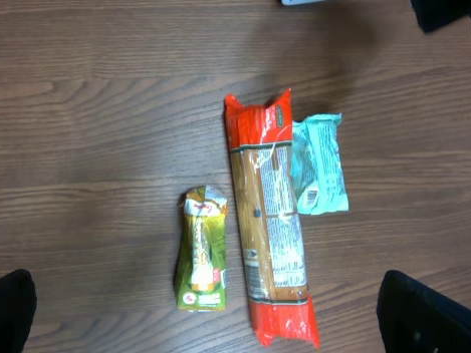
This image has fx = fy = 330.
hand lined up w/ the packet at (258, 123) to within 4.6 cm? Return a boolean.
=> False
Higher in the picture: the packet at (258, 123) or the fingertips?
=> The packet at (258, 123)
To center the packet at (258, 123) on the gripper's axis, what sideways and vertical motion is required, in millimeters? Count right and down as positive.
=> 65, 41
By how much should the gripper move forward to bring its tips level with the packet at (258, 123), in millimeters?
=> 288
